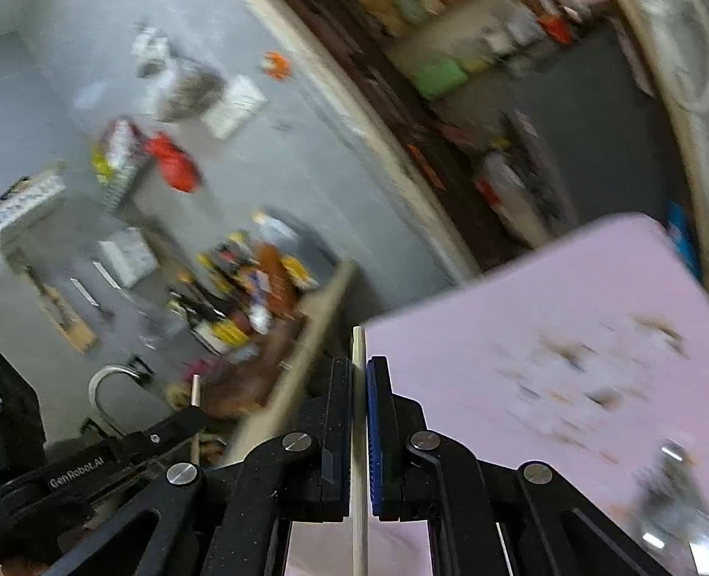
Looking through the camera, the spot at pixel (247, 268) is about 102.4 cm away.
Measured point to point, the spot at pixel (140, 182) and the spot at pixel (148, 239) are 18.9 cm apart.
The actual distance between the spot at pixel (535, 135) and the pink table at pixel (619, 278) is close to 90.4 cm.
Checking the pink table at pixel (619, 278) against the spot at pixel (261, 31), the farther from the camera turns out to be the spot at pixel (261, 31).
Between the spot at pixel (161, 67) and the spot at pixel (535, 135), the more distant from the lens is the spot at pixel (535, 135).
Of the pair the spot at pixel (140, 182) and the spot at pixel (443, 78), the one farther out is the spot at pixel (443, 78).
